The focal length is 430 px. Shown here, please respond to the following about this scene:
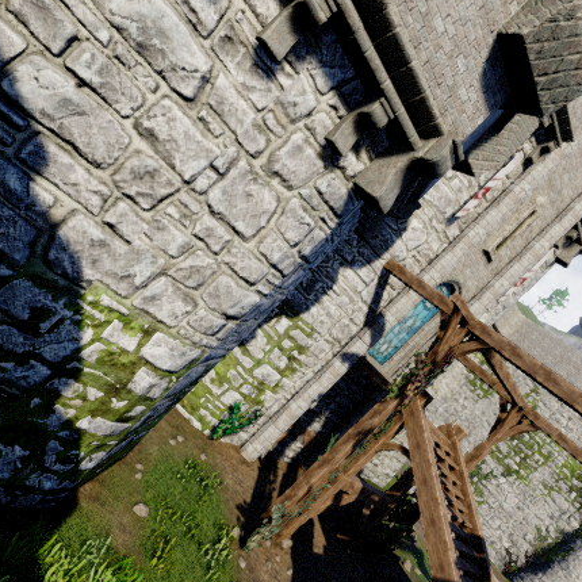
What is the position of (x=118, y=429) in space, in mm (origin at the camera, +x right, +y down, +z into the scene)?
(-2753, 2219, 6962)

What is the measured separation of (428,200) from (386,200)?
716cm

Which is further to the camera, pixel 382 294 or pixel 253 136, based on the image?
pixel 382 294

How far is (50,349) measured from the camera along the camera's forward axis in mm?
5749

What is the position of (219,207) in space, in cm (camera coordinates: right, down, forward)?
(-94, -110, 578)

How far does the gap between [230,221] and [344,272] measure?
7.47 m

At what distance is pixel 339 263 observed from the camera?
1302 cm

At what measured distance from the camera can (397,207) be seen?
837 centimetres

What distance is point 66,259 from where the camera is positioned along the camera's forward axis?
529 cm

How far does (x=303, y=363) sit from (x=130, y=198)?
943 centimetres

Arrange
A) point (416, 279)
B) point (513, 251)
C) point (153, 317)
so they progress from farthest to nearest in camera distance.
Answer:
point (513, 251) → point (416, 279) → point (153, 317)

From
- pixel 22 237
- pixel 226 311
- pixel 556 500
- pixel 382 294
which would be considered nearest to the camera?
pixel 22 237

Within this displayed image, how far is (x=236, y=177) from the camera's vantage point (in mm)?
5677

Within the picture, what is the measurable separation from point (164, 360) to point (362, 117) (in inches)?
177

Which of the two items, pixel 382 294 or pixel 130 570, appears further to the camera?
pixel 382 294

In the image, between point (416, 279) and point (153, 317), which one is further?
point (416, 279)

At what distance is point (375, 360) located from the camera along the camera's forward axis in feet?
49.9

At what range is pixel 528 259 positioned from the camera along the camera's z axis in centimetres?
1523

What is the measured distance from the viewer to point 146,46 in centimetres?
460

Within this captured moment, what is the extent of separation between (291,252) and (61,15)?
389 centimetres

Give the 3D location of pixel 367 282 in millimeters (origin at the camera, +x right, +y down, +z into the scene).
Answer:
(2344, -265, 13193)

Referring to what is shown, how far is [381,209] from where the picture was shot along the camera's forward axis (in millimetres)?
6417

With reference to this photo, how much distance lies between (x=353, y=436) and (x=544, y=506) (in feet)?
93.3
